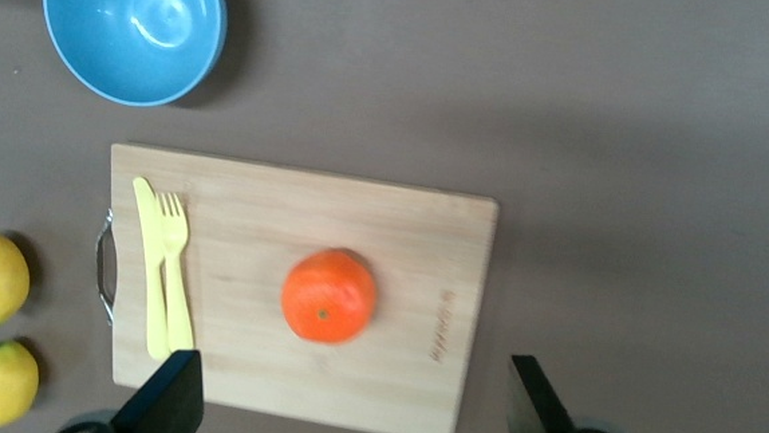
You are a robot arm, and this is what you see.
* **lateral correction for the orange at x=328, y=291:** Left 1.4 inches
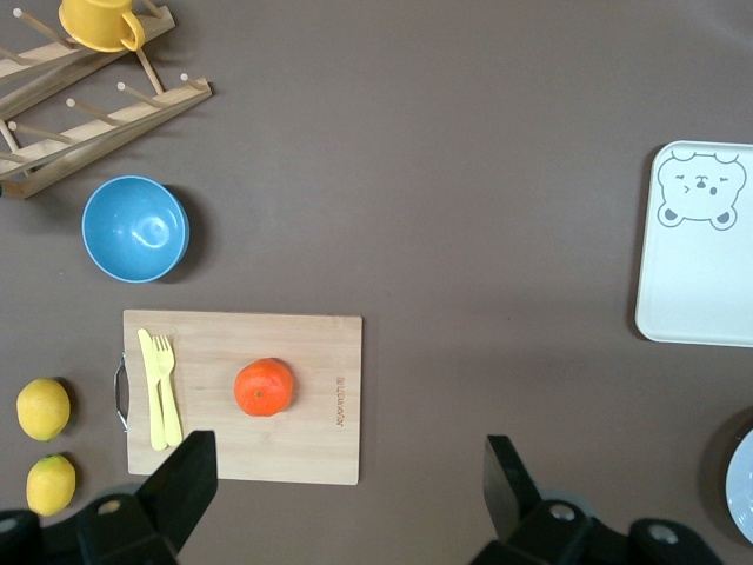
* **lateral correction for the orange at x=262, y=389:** Left 5.4 inches
